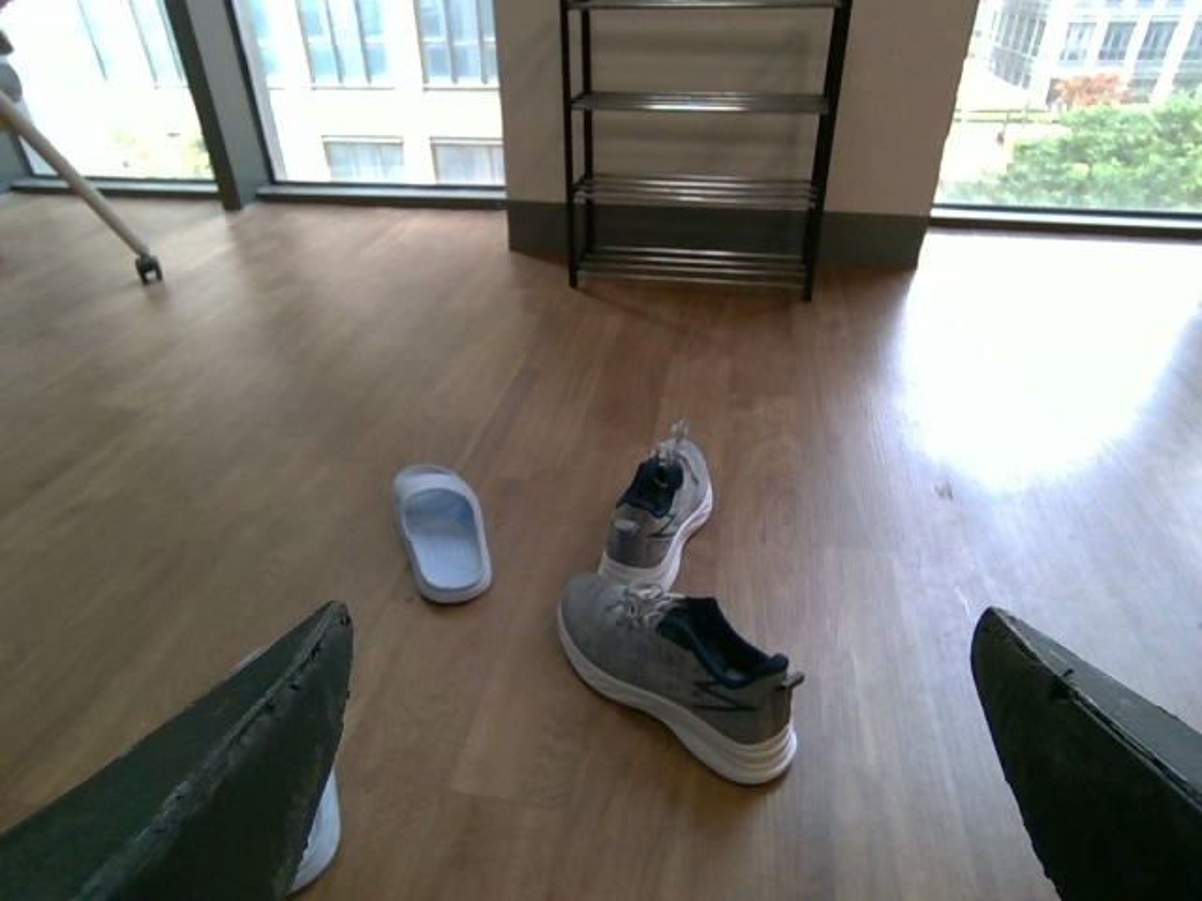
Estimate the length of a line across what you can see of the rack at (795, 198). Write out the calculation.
Physical size: about 53.6 cm
Opposite edges: (564, 150), (831, 150)
Size in the image = 831 - 564 = 267 px
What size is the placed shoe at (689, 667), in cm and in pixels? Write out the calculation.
Physical size: about 24.8 cm
Opposite edges: (568, 586), (795, 739)
Size in the image = sqrt((795 - 568)^2 + (739 - 586)^2) = 274 px
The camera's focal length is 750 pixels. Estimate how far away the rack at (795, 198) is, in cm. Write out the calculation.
Distance = focal length * physical size / size in the image = 750 * 53.6 / 267 = 150.6 cm
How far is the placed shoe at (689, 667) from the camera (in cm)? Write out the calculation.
Distance = focal length * physical size / size in the image = 750 * 24.8 / 274 = 67.9 cm
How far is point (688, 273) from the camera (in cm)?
161.4
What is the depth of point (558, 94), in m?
1.542
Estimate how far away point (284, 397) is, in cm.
117.4
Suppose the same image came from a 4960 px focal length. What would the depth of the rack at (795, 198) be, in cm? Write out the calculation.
Distance = focal length * physical size / size in the image = 4960 * 53.6 / 267 = 995.7 cm
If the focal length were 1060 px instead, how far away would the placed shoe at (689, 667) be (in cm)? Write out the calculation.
Distance = focal length * physical size / size in the image = 1060 * 24.8 / 274 = 95.9 cm
